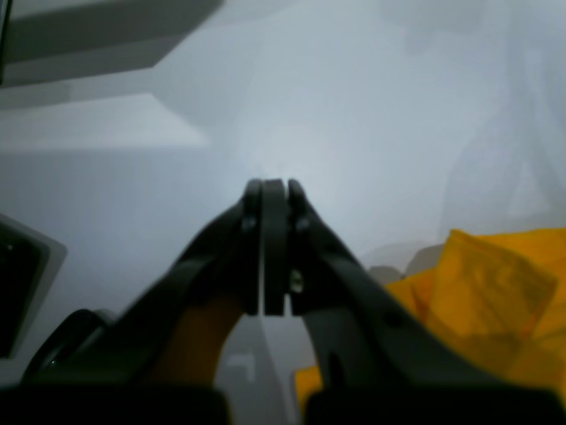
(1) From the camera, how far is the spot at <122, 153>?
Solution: Approximately 33.8 cm.
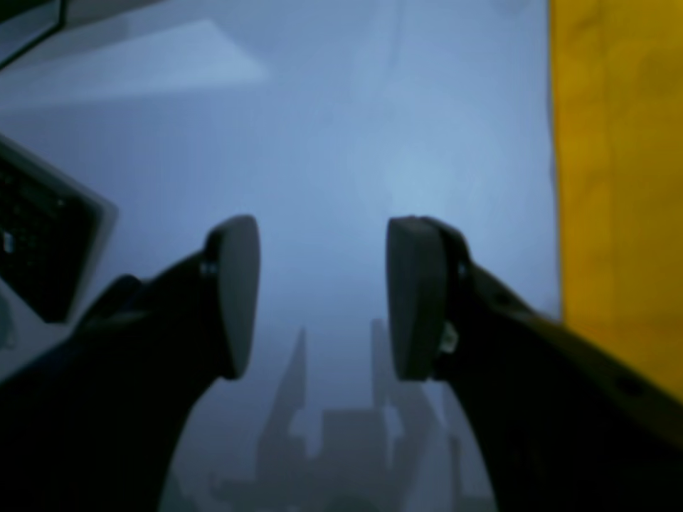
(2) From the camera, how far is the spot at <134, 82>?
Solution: Approximately 37.4 cm.
